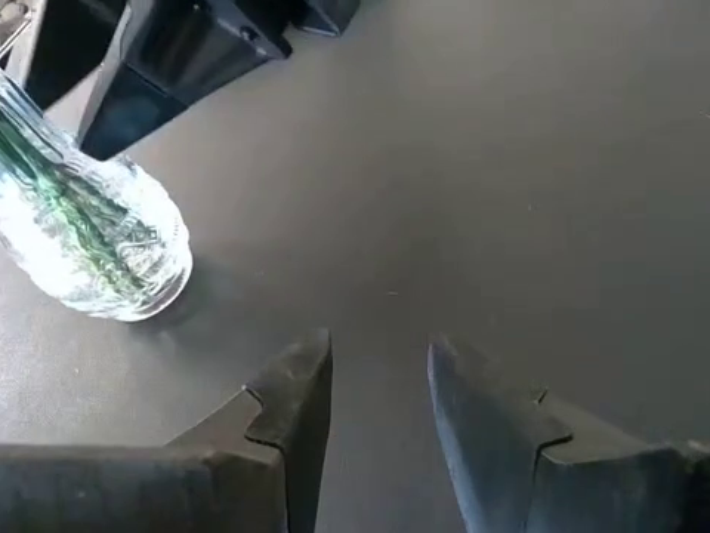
Q1. Is the spot at [303, 119] nearer to the point the photo was taken from than the spot at [80, 280]?
A1. No

Q2. What's the depth to the spot at [639, 182]?
A2. 21.3 cm

Q3. I'd like to know how much farther the spot at [321, 437] is than the spot at [235, 419] from where the camera is.
A3. 2.6 cm

Q4. The spot at [582, 74] is it farther from camera than the spot at [595, 259]?
A4. Yes

Q5. What's the length of the vector from the spot at [303, 119] to the spot at [235, 419]?
A5. 27.2 cm

Q6. Please determine how far apart the spot at [80, 280] and the spot at [582, 74] are.
A6. 27.2 cm

